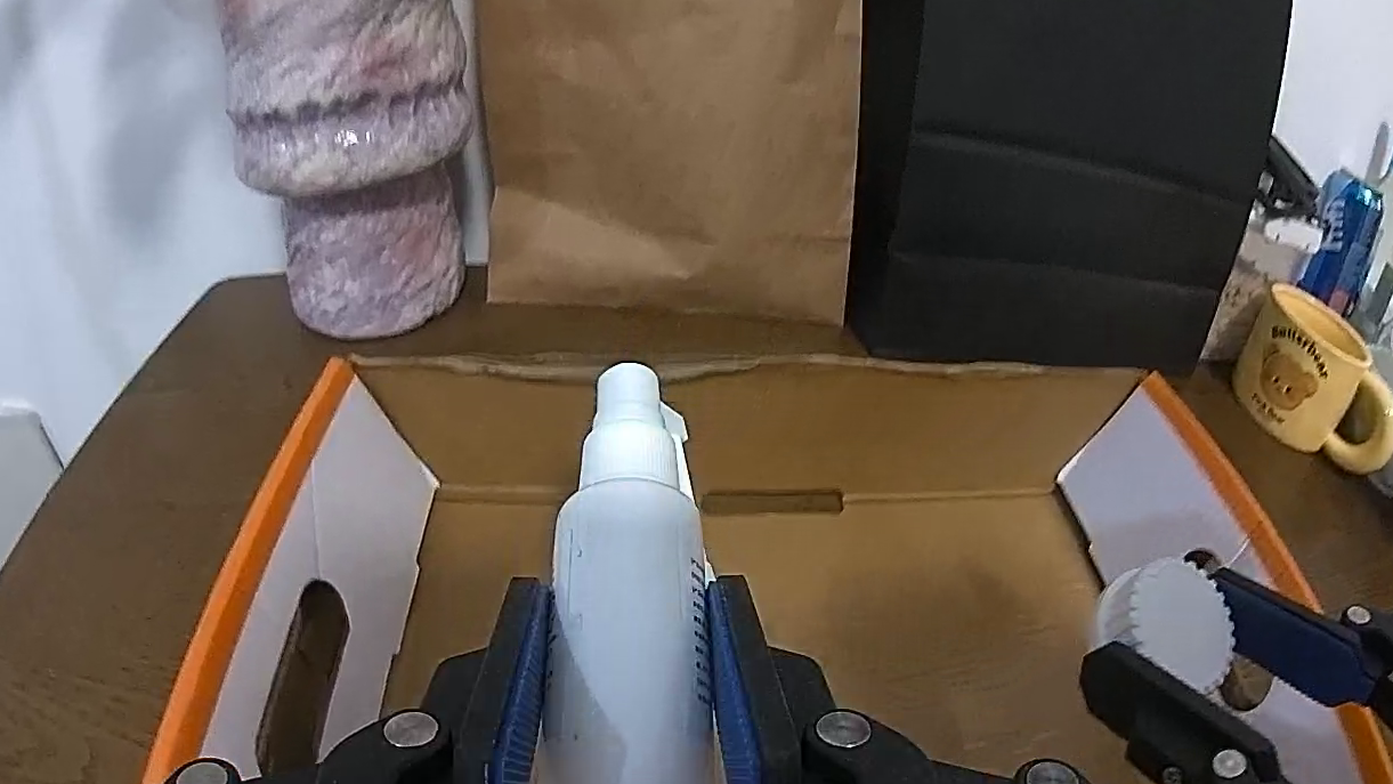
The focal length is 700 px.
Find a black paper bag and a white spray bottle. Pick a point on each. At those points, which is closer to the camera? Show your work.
Black paper bag: pixel (1065, 67), depth ≈ 26.4 cm
White spray bottle: pixel (628, 604), depth ≈ 10.8 cm
Compare the depths: 10.8 < 26.4
Closer: white spray bottle
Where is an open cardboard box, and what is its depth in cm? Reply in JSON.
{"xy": [859, 604], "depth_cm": 23.8}
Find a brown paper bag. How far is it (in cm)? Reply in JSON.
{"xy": [671, 79], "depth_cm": 32.5}
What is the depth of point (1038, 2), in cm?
24.7
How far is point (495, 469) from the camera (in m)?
0.270
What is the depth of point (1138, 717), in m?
0.102
